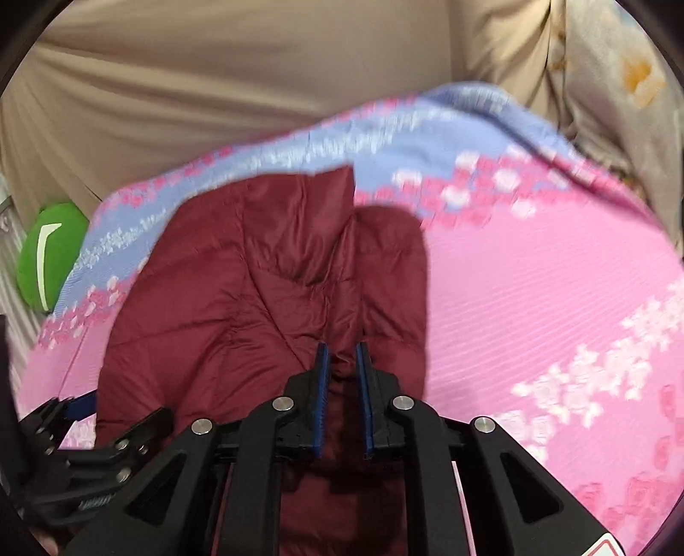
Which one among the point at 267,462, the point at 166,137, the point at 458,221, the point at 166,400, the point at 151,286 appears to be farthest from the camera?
the point at 166,137

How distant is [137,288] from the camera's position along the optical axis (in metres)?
0.160

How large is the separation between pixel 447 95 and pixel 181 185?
0.610 metres

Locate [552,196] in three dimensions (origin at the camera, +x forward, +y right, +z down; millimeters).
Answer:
(268, 294, -130)

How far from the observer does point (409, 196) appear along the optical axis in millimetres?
316

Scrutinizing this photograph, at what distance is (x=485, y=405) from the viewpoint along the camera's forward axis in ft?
0.492

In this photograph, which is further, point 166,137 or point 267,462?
point 166,137

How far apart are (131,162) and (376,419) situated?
29.21 inches

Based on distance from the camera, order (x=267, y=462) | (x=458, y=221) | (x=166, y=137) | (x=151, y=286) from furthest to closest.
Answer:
1. (x=166, y=137)
2. (x=458, y=221)
3. (x=151, y=286)
4. (x=267, y=462)

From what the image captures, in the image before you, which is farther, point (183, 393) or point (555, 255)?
point (555, 255)

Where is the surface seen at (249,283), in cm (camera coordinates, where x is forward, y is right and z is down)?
(15.5, -5.7, -0.3)

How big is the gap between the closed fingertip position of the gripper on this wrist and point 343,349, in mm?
6

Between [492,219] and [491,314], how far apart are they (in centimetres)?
13.4

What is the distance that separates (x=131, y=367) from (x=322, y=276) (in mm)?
146

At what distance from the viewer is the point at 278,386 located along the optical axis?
0.120m

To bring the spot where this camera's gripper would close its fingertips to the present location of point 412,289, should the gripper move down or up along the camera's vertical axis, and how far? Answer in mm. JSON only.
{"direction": "up", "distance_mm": 36}

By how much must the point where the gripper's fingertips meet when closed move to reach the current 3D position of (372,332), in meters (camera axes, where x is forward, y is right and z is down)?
(0.015, 0.015, -0.012)

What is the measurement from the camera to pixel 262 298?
15.1 centimetres

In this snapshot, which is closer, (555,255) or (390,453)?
(390,453)

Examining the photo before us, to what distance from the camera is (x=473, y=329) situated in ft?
0.629

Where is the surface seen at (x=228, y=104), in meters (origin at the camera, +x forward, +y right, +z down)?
(0.405, -0.232, -0.373)

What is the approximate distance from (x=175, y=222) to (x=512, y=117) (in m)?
0.502

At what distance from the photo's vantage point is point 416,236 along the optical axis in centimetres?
18.9

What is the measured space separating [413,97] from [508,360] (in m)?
0.549

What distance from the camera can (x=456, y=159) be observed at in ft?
1.106

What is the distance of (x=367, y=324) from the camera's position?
14.7 cm

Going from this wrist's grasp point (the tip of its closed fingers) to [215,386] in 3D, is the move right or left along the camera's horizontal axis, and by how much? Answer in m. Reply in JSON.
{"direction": "left", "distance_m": 0.070}
